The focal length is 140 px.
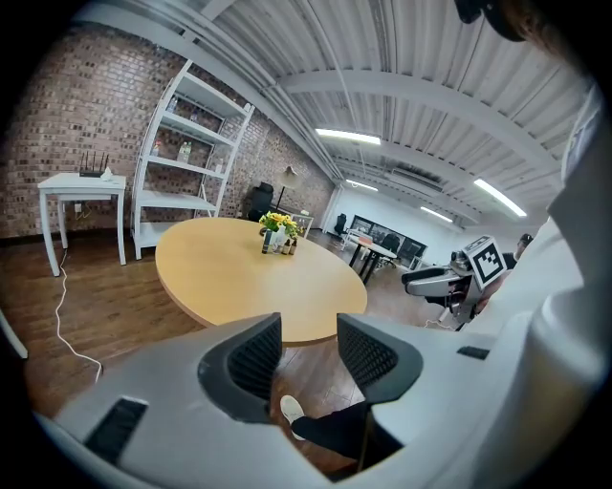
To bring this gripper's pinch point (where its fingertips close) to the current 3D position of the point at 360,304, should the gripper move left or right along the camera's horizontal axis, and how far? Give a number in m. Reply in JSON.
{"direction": "right", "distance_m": 0.195}

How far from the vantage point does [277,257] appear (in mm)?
670

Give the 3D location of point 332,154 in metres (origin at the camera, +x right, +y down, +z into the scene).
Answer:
(0.793, -3.018, 4.576)

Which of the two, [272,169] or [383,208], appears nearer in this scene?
[272,169]

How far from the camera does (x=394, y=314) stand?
205.1 cm

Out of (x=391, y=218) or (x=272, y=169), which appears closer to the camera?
(x=272, y=169)

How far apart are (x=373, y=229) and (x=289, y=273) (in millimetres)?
5591

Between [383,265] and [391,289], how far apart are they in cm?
211.9

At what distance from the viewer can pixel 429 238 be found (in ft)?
15.28

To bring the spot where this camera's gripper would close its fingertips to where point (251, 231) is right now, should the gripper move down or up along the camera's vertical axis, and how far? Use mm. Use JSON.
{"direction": "up", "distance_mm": 109}

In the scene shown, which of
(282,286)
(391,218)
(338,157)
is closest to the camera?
(282,286)

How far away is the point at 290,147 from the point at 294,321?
378.3cm

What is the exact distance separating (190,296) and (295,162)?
402.1 centimetres

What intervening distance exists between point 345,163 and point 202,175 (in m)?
4.30

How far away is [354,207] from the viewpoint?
18.487 ft

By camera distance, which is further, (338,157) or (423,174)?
(338,157)

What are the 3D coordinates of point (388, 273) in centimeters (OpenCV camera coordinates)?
(255.6, 108.3, 426.2)

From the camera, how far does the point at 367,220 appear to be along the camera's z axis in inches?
215.80

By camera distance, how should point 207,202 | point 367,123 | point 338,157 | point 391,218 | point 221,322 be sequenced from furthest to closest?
point 391,218 → point 338,157 → point 367,123 → point 207,202 → point 221,322

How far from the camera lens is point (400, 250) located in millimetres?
5304

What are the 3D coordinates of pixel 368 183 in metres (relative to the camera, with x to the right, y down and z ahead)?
(2.322, -2.229, 5.237)

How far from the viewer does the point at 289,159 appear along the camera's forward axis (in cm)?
335.4

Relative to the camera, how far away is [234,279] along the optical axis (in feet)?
1.32

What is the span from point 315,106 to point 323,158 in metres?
1.79

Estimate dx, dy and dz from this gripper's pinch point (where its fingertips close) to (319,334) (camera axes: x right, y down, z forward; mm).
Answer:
(18, 184, 213)

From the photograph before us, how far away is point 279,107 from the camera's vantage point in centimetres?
207.1

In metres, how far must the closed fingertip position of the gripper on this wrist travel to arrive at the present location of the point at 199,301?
0.32
